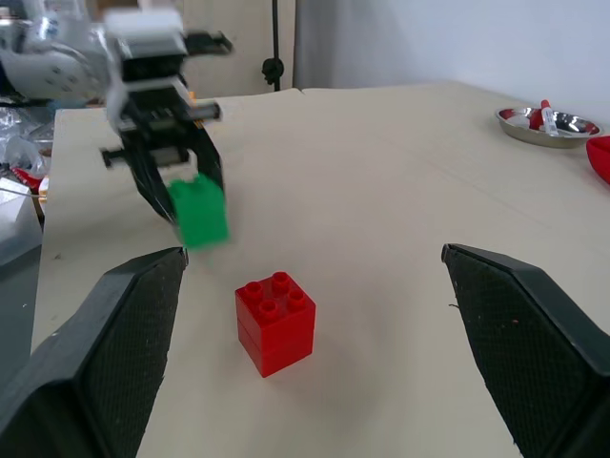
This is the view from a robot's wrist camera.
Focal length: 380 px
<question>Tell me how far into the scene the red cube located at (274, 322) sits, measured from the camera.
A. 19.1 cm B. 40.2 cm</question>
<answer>A. 19.1 cm</answer>
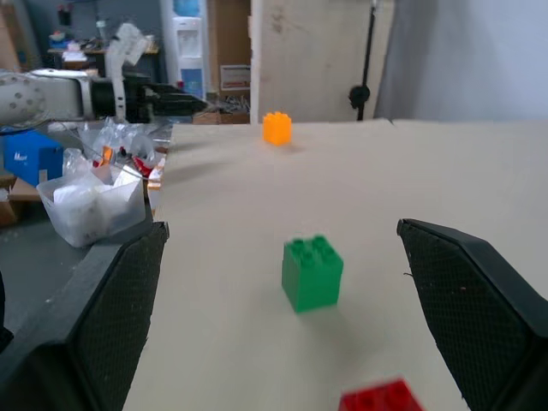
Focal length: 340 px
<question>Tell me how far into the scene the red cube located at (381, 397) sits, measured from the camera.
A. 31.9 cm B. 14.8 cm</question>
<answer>B. 14.8 cm</answer>
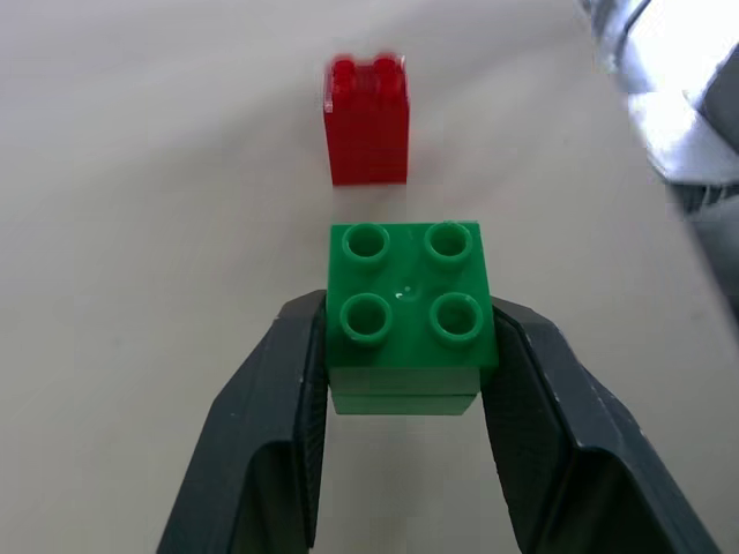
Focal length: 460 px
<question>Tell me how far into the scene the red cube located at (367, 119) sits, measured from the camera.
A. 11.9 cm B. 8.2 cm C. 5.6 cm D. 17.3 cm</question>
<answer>D. 17.3 cm</answer>
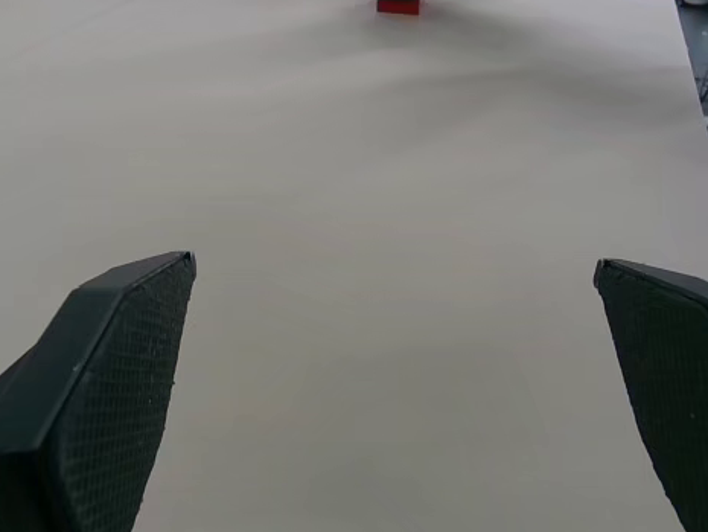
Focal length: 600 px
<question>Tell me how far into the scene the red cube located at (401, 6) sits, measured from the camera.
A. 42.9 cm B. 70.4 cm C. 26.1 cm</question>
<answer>A. 42.9 cm</answer>
